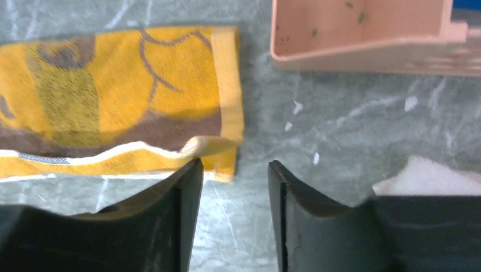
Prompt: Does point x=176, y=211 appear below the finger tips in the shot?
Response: yes

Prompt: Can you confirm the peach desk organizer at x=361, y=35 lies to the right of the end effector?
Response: yes

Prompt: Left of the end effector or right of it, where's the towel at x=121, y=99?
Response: left

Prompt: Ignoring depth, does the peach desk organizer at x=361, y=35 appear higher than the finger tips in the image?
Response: yes

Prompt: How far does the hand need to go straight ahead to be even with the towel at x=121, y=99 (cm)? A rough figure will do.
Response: 6 cm

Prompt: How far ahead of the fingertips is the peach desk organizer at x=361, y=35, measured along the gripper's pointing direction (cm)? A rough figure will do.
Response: 8 cm

